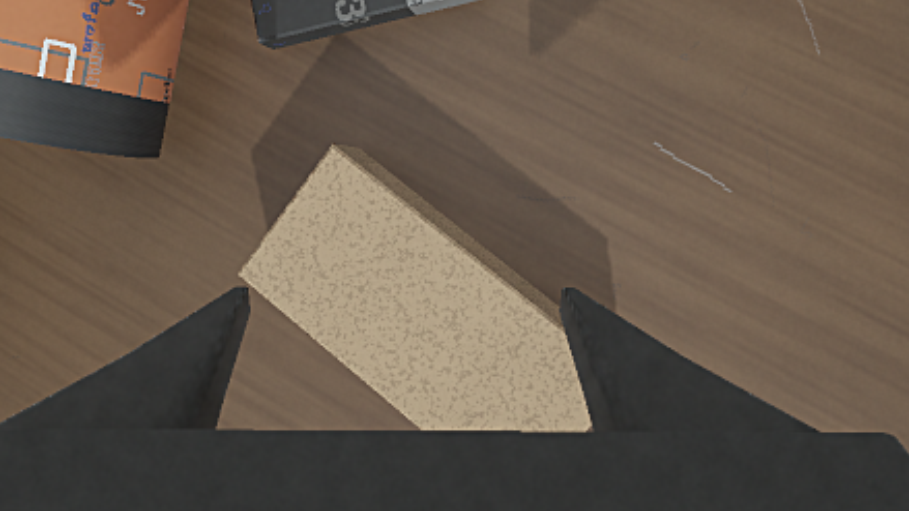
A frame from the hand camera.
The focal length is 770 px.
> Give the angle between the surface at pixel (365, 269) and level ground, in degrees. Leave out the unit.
0
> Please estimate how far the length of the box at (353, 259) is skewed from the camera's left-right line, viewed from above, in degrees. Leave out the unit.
38
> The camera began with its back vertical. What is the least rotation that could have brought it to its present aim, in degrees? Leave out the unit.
80
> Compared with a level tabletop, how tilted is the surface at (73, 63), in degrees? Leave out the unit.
47
